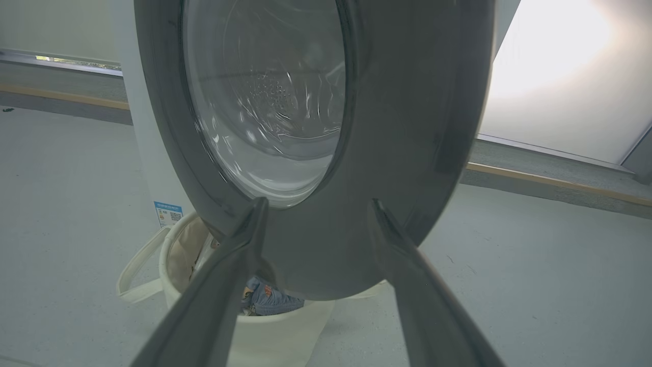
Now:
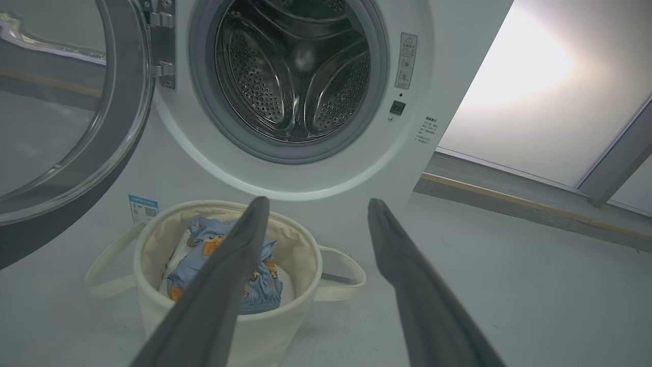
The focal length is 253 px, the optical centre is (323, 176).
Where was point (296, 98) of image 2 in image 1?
[309, 93]
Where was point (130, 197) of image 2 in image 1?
[156, 203]
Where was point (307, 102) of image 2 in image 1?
[320, 96]
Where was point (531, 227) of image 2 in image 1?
[570, 210]
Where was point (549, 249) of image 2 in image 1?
[592, 233]
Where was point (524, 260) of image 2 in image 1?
[565, 246]
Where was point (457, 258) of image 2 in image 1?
[489, 247]
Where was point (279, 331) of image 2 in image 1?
[304, 330]
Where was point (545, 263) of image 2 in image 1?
[588, 248]
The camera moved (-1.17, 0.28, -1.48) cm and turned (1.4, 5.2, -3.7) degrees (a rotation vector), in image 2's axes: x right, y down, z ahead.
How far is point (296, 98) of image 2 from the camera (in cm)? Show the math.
In image 1: (309, 93)
Lens distortion: small
Without the rotation = (309, 93) rotated by (-1.4, -5.2, 3.7) degrees = (291, 98)
Shift in x = 291 - 296 = -5 px, too small to triangulate
Depth ≈ 48.5 cm
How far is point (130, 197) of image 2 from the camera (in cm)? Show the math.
In image 1: (156, 203)
Lens distortion: small
Without the rotation = (156, 203) rotated by (-1.4, -5.2, 3.7) degrees = (119, 199)
Shift in x = 119 - 130 = -11 px
Pixels from centre = 119 - 323 = -204 px
Depth = (focal length * move right - pixels from centre * move ahead) / shift = (253 * (-1.17) - (-204) * (-1.48)) / (-11) = (-296.01 - 301.92) / (-11) = -597.93 / (-11) = 54.4 cm
